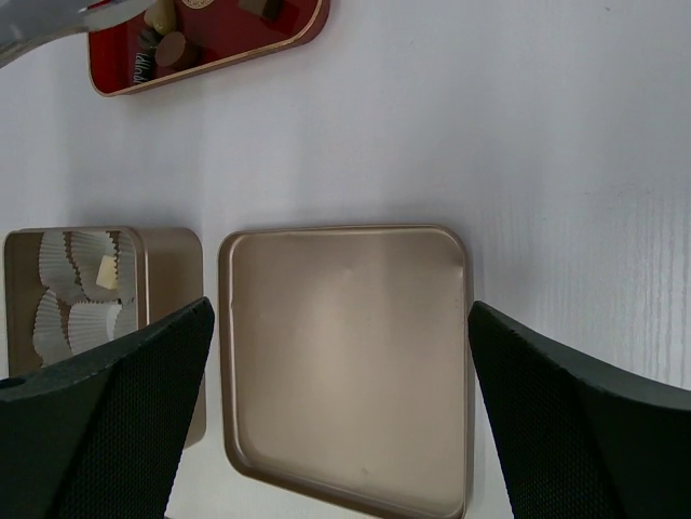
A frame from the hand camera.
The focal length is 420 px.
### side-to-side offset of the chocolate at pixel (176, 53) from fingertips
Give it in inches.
left: 5

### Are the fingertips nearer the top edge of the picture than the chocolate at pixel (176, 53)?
no

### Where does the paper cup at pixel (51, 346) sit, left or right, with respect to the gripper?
left

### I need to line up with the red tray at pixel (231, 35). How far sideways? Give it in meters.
left: 0.09

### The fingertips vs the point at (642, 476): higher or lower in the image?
higher

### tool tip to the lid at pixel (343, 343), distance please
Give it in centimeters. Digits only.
14

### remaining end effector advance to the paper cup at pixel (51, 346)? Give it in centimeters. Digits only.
11

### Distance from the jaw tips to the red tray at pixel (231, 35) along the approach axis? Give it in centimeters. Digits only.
25

